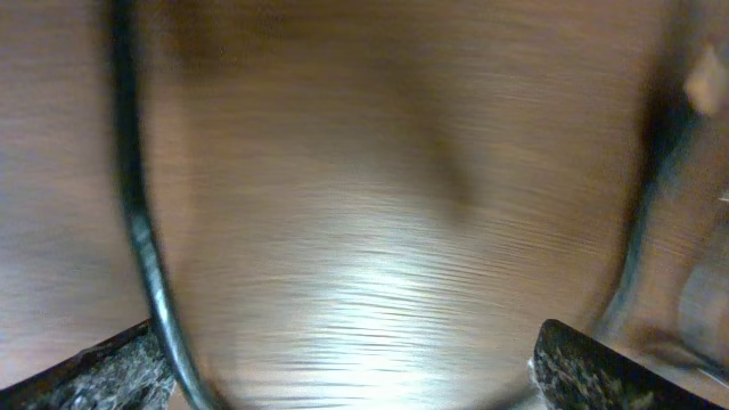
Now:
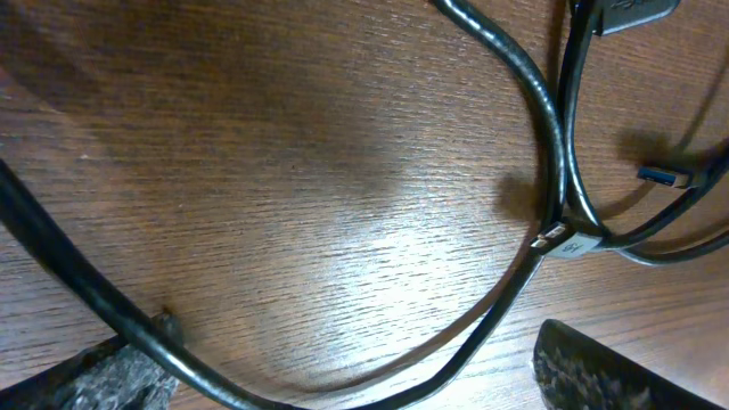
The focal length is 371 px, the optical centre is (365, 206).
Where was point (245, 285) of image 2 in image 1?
[532, 290]
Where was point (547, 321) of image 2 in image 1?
on the gripper
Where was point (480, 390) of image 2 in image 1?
out of view
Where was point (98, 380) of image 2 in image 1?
on the gripper
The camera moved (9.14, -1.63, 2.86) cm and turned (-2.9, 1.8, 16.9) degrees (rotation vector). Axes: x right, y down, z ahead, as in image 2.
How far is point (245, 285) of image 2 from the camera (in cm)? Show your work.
In image 1: (532, 290)
Lens distortion: small
With the camera's turn undone = (532, 290) rotated by (2.9, -1.8, -16.9) degrees = (531, 221)
Shift in x = 531 − 245 = 286 px
Pixels from centre = 531 − 365 = 166 px
Depth = (focal length × move right − pixels from centre × move ahead) / shift = (371 × 9.14 − 166 × 2.86) / 286 = (3390.94 − 474.76) / 286 = 2916.18 / 286 = 10.2 cm
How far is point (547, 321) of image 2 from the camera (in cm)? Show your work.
In image 1: it moves with the camera, so can't triangulate
Estimated depth ≈ 9.3 cm
